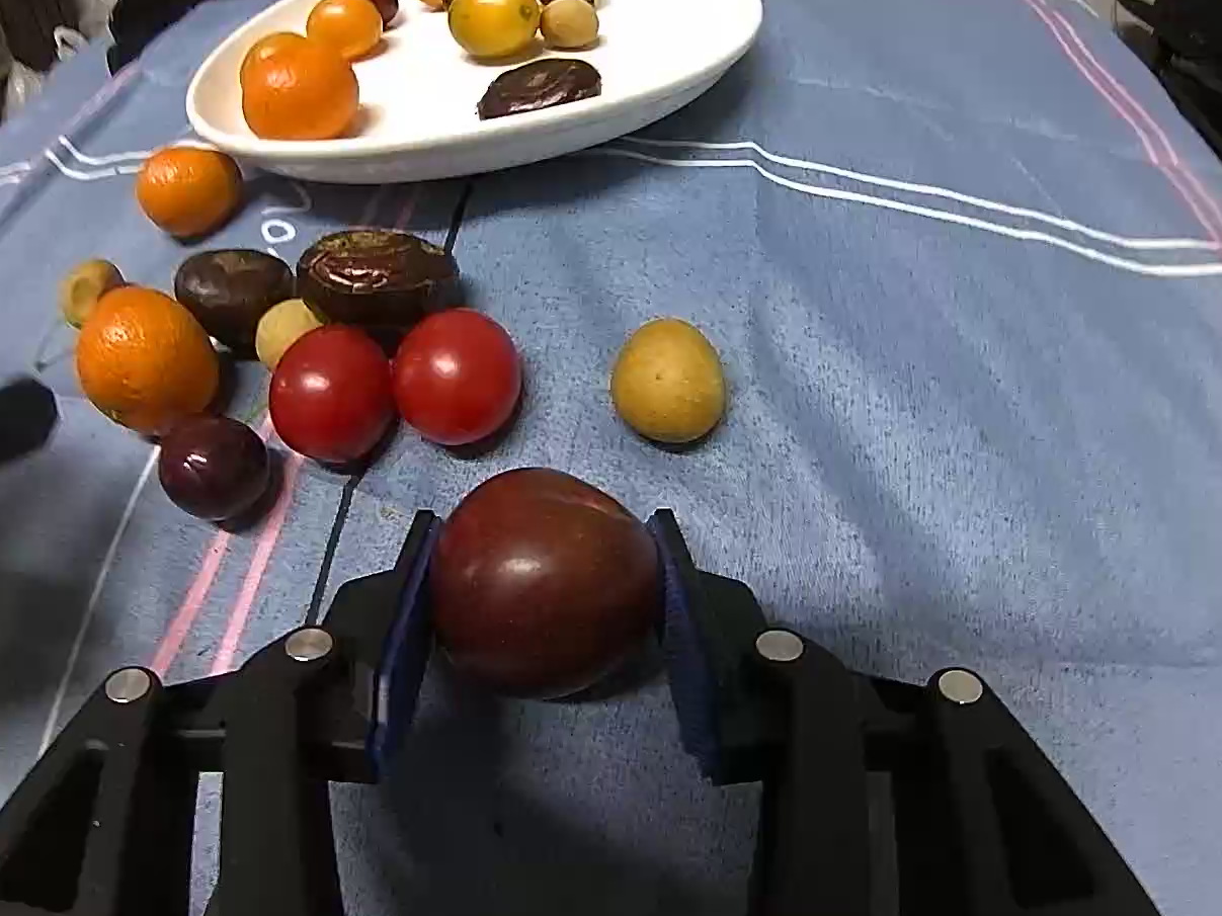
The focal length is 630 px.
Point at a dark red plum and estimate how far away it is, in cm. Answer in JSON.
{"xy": [544, 578], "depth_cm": 9.1}
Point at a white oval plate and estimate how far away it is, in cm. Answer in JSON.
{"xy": [675, 77], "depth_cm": 17.0}
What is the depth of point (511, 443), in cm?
14.3
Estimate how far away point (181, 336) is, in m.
0.14
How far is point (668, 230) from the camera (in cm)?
18.0
